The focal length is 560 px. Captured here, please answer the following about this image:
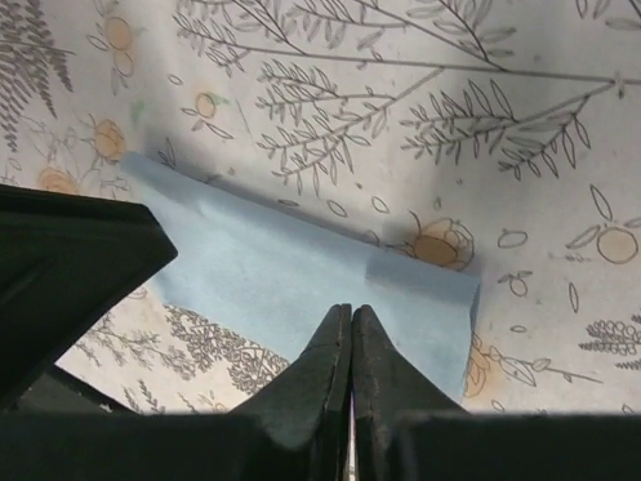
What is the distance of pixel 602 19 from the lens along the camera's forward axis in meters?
0.12

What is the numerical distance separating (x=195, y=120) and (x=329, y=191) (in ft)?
0.18

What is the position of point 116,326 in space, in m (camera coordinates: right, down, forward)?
(-0.100, 0.043, 0.280)

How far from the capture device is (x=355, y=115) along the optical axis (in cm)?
15.7

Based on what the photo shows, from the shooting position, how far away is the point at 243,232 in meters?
0.20

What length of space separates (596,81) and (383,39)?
0.05m

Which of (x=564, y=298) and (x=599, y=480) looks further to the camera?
(x=564, y=298)

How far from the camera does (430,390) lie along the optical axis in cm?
8.8

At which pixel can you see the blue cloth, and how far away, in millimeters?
(283, 271), 194 millimeters

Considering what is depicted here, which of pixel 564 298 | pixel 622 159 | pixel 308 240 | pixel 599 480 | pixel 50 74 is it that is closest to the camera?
pixel 599 480

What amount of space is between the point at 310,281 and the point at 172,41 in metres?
0.09

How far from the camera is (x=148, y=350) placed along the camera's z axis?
271 millimetres

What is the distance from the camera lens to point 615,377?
143mm

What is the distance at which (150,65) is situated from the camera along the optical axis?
19.6cm

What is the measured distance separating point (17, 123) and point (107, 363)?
0.13 meters

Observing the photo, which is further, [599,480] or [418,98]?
[418,98]

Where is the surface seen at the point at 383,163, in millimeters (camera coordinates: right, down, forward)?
(18, -22, 158)

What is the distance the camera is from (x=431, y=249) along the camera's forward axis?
0.527 ft
